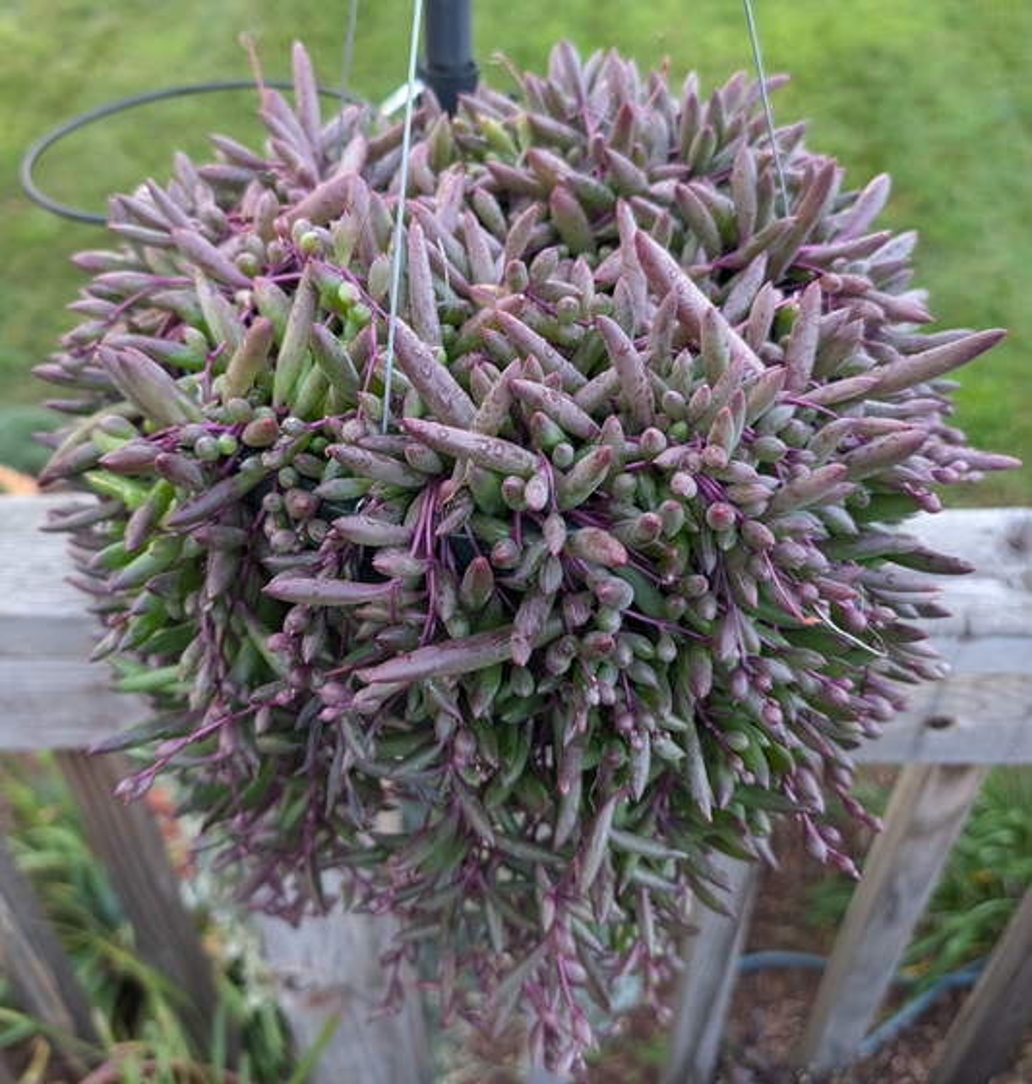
From the image, the width of the weathered fence board @ 887,904 is estimated at four centimetres.
The camera's distance to the blue hose @ 903,980 comes out to one hundred seven centimetres.
A straight line from the weathered fence board @ 887,904 to the blue hose @ 903,980 would be twenty-seven centimetres long.
